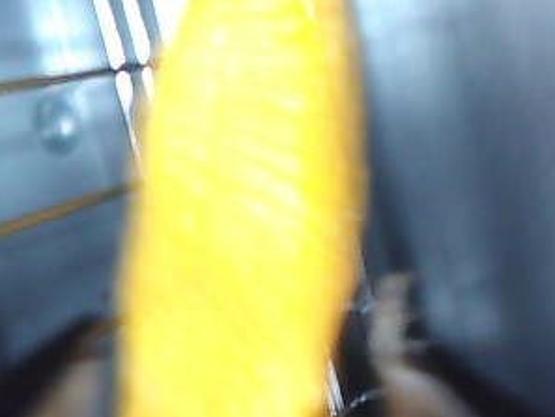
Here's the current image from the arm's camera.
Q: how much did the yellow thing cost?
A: can't tell from a photo
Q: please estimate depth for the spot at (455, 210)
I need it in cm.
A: 29.2 centimeters
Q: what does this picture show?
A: a blurry close-up of a long yellow object that looks like corn, in front of shiny grey surfaces and some metal wires.
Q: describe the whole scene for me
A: a blurry, bright yellow object with a bumpy-looking surface fills the middle of the view. behind it are shiny grey surfaces, with metal wire bars and thin orange-brown lines on the left. some dark and pinkish-tan blurry shapes show near the bottom.
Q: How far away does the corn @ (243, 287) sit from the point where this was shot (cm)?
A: 12.6 centimeters
